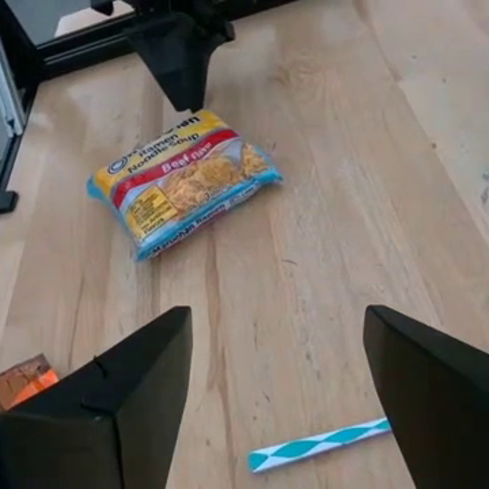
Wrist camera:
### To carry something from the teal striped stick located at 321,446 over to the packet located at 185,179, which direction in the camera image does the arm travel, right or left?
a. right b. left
b

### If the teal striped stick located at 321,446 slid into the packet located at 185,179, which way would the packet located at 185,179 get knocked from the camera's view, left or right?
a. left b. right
a

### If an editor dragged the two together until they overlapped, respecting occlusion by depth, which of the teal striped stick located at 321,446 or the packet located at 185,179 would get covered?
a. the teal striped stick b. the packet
b

